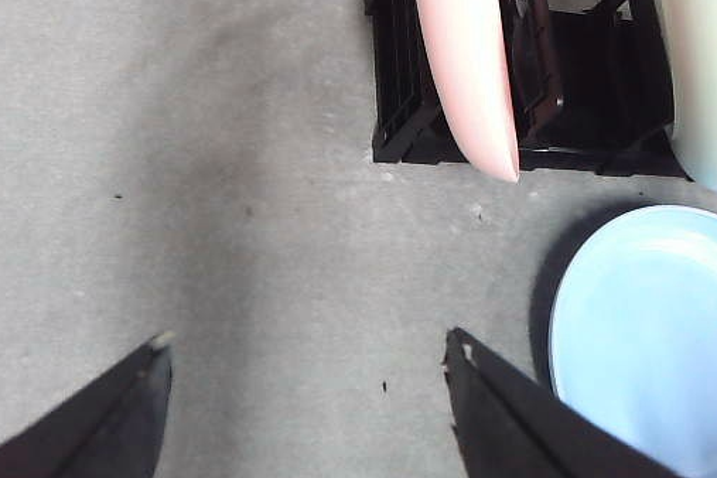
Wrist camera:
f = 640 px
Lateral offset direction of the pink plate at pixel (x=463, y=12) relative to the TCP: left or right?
My answer: right.
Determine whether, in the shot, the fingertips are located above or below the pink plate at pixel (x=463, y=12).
In the shot, the fingertips are below the pink plate at pixel (x=463, y=12).
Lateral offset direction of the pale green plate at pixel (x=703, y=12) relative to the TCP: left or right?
My answer: right.
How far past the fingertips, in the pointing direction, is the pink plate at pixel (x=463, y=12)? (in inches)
Estimated 7.1 in.
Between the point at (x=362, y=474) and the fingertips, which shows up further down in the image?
The point at (x=362, y=474) is further down in the image.
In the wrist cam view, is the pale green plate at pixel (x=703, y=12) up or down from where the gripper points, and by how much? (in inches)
That's 1.8 in up, gripper frame.
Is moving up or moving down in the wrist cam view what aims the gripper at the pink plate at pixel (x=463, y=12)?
Up, in the camera frame.
